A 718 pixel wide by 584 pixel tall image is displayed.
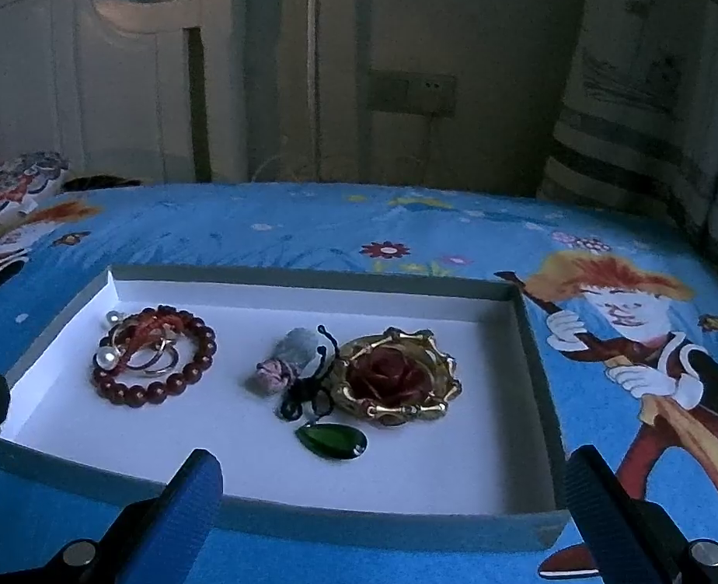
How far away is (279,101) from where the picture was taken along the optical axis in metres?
0.95

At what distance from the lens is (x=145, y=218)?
475 mm

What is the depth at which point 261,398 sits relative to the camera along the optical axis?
0.25 metres

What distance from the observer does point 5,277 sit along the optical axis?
1.265ft

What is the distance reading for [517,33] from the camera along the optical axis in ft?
2.65

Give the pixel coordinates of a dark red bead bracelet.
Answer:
(193, 379)

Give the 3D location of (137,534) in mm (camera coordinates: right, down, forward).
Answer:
(-40, 42, 71)

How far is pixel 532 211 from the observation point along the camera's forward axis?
500 mm

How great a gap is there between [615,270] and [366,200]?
0.26m

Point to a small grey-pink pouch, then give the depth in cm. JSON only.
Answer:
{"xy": [287, 359], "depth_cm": 26.1}

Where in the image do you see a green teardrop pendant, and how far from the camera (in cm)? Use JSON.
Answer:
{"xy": [331, 441], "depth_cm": 22.1}

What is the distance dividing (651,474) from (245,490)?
0.666ft

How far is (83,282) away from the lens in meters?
0.37

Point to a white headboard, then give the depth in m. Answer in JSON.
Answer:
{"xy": [81, 64], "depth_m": 0.915}

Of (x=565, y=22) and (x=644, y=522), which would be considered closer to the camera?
(x=644, y=522)

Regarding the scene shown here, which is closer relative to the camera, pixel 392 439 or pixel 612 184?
pixel 392 439

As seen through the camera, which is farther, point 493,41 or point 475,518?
point 493,41

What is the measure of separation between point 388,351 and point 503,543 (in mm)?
115

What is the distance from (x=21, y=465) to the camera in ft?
0.61

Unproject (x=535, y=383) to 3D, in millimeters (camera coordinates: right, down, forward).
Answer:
(90, 46, 231)

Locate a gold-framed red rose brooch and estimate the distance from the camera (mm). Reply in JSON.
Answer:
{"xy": [395, 379], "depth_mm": 232}

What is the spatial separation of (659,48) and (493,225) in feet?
1.33
